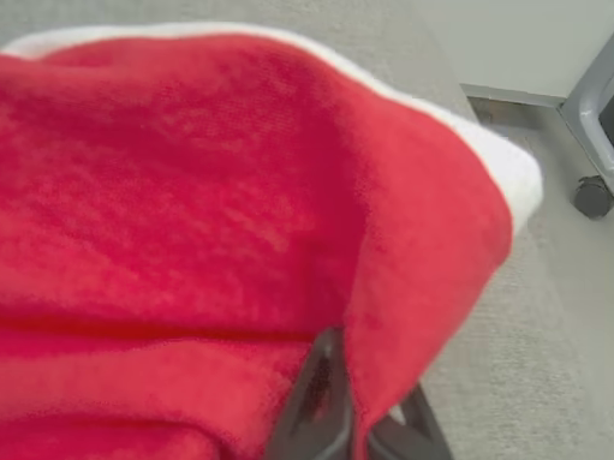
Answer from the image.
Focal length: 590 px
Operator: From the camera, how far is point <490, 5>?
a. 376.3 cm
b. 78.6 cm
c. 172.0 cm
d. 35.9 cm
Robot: b
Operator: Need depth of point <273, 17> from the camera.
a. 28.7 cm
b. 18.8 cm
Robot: a
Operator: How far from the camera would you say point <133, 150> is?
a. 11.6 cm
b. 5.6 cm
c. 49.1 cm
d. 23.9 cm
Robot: a
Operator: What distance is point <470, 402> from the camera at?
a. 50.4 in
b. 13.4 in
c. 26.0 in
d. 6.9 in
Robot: d
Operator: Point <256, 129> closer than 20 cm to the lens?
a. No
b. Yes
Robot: b
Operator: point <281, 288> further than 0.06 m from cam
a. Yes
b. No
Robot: a
